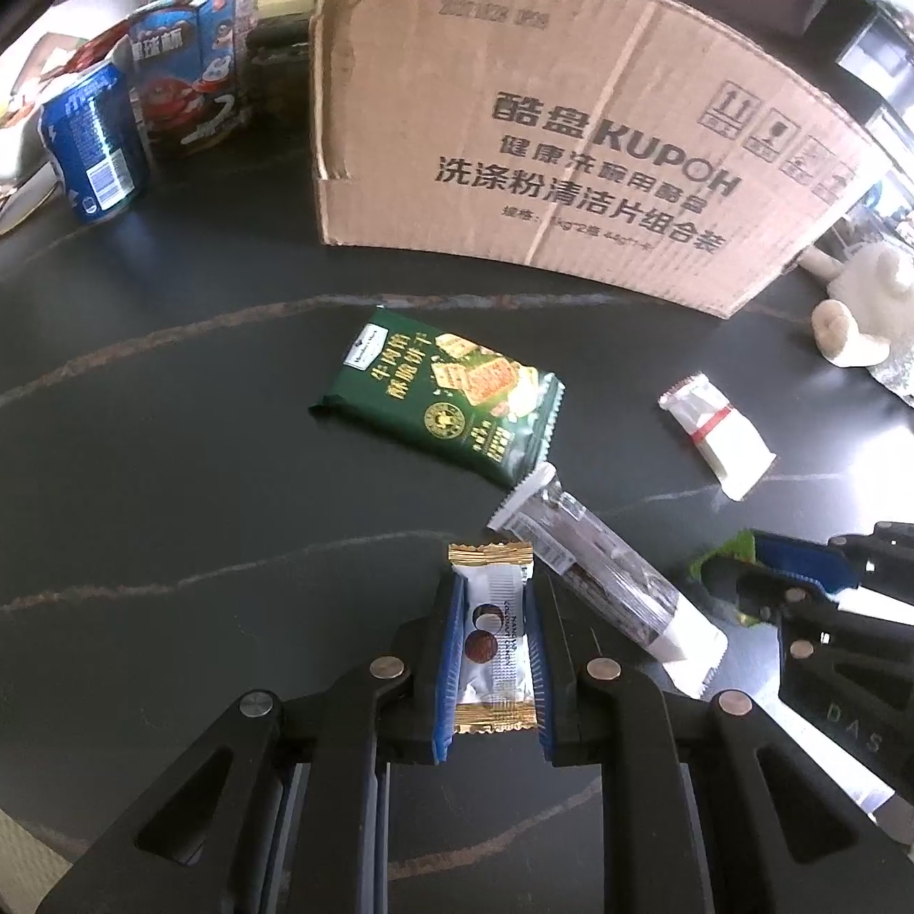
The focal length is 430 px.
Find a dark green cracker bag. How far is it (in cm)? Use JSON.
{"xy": [446, 394], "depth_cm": 15.7}
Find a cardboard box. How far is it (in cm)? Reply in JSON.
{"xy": [630, 144], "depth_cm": 12.1}
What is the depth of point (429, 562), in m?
0.15
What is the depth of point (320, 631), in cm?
13.2
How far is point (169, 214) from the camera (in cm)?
16.7
